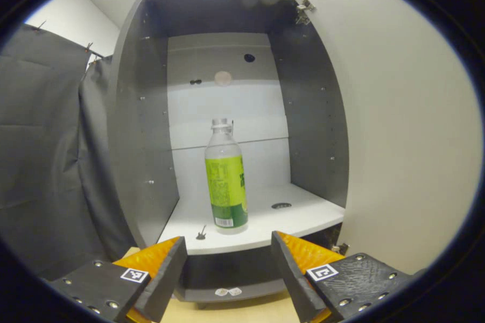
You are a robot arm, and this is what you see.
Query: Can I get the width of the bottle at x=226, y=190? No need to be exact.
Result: About 59 mm.
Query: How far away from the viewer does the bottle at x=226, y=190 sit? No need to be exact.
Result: About 272 mm from the camera.
